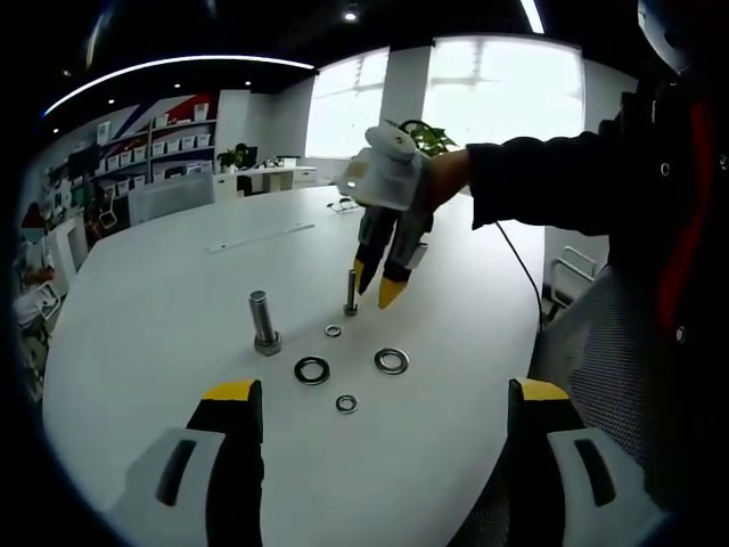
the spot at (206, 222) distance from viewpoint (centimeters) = 61
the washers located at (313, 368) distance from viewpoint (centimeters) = 22
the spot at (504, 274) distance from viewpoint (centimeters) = 50
